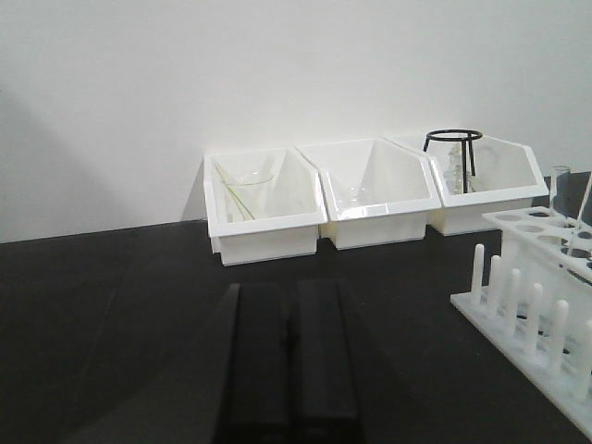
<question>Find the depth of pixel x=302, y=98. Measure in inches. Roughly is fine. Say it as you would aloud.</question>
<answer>thirty-one inches</answer>
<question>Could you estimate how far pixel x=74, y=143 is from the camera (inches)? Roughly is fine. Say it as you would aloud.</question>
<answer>twenty-nine inches</answer>
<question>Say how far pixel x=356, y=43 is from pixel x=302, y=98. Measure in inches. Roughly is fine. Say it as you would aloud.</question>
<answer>five inches</answer>
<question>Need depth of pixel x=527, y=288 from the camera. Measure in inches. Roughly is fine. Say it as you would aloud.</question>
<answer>sixteen inches</answer>
